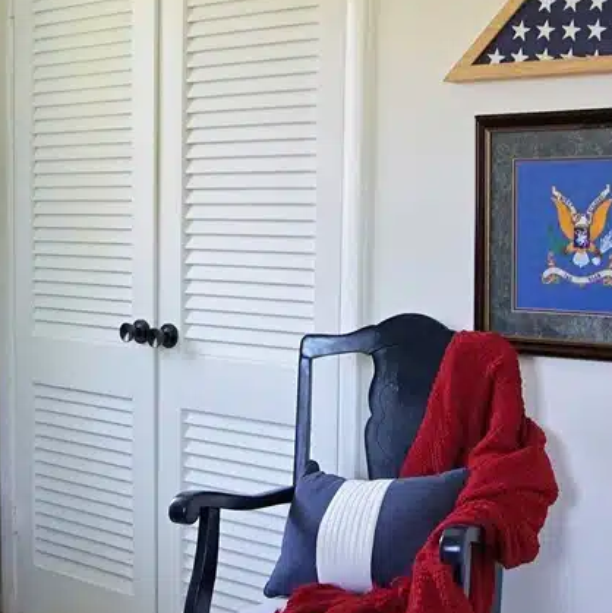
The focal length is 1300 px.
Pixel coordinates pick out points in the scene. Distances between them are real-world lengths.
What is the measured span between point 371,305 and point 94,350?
3.16 feet

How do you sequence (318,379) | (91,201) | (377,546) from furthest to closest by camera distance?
(91,201)
(318,379)
(377,546)

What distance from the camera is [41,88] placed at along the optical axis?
356 cm

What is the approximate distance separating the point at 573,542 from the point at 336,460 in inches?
23.7

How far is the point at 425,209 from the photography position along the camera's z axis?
107 inches

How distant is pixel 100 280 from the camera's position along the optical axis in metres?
3.44

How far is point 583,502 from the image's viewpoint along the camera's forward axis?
250cm

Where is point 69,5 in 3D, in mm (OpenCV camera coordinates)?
(-619, -788, 3466)

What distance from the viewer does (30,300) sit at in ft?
11.9

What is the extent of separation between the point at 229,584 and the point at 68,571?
2.16 ft

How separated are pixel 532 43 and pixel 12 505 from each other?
208 cm

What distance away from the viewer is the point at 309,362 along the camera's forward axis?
269cm

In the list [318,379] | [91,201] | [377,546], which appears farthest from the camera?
[91,201]

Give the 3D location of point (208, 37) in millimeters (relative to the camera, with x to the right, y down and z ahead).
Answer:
(-231, -639, 3138)

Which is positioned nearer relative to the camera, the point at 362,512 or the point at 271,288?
the point at 362,512

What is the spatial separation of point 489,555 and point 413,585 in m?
0.20

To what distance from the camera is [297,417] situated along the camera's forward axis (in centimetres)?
267

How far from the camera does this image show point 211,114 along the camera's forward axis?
10.3ft

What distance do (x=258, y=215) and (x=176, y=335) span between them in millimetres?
401

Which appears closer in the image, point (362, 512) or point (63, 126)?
point (362, 512)

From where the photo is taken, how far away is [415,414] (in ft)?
8.49

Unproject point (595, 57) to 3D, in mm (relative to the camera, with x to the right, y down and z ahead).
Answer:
(533, -458, 2422)
